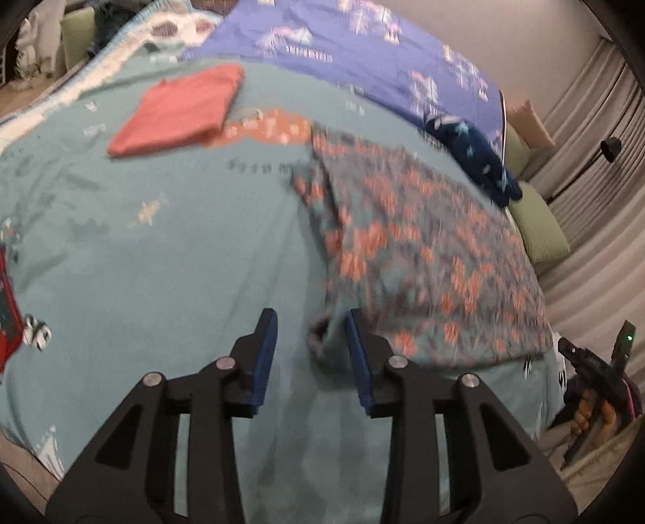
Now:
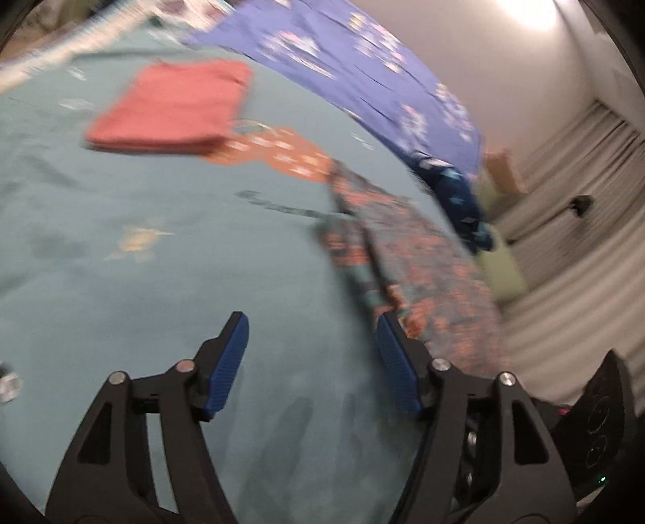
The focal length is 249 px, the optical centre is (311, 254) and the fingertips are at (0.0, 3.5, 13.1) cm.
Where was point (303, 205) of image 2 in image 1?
[280, 164]
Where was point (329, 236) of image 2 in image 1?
[297, 180]
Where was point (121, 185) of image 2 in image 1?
[137, 181]
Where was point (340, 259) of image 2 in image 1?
[306, 200]
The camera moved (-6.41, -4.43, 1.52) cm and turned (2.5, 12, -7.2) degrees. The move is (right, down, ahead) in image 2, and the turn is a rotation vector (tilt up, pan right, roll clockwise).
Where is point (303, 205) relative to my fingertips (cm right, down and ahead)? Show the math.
Match in image 1: (280, 164)
Lens distortion: small
With the camera's turn undone = (280, 164) rotated by (-2.5, -12, 7.2) degrees = (237, 166)
Shift in x = 237 - 303 = -66 px
Pixels from centre = 237 - 311 = -74 px
Depth = (focal length * move right - pixels from centre * move ahead) / shift = (249 * (-6.41) - (-74) * 1.52) / (-66) = (-1596.09 - (-112.48)) / (-66) = -1483.61 / (-66) = 22.5 cm
Right of the camera ≈ -0.8 cm
Down from the camera ≈ -4.6 cm
From the fingertips = (right, down, depth) - fingertips = (-0.8, -4.6, 22.5) - (0.0, 3.5, 13.1) = (-0.8, -8.1, 9.4) cm
Between the fingers? no
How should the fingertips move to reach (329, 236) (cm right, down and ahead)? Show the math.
Match in image 1: (297, 180)
Lens distortion: small
With the camera's turn undone = (297, 180) rotated by (-2.5, -12, 7.2) degrees = (253, 185)
Shift in x = 253 - 329 = -76 px
Pixels from centre = 253 - 311 = -58 px
Depth = (focal length * move right - pixels from centre * move ahead) / shift = (249 * (-6.41) - (-58) * 1.52) / (-76) = (-1596.09 - (-88.16)) / (-76) = -1507.93 / (-76) = 19.8 cm
Right of the camera = (x - centre x) * depth / focal length = (329 - 311) * 19.8 / 249 = 1.4 cm
Down from the camera = (y - centre y) * depth / focal length = (236 - 254) * 19.8 / 249 = -1.4 cm
From the fingertips = (right, down, depth) - fingertips = (1.4, -1.4, 19.8) - (0.0, 3.5, 13.1) = (1.4, -4.9, 6.7) cm
Between the fingers? no
